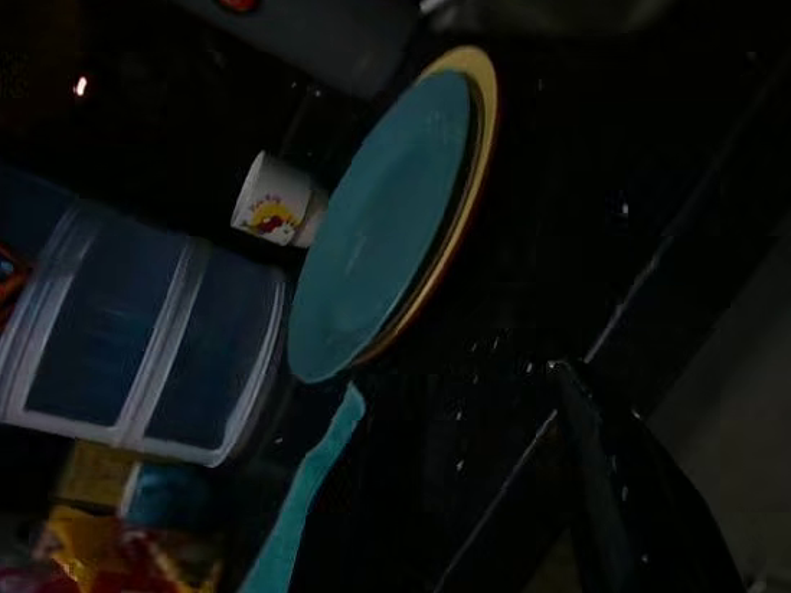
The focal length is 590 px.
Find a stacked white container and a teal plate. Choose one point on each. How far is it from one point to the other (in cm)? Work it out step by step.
Stacked white container: at (128, 340), depth ≈ 51.4 cm
Teal plate: at (379, 225), depth ≈ 40.5 cm
Offset across the image ≈ 24.8 cm
Depth offset = 51.4 - 40.5 = 10.9 cm
Distance = sqrt(offset across the image^2 + depth offset^2) = sqrt(24.8^2 + 10.9^2) = 27.1 cm
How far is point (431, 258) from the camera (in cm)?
28.9
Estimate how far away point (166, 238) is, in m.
0.559
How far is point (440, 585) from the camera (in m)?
0.225
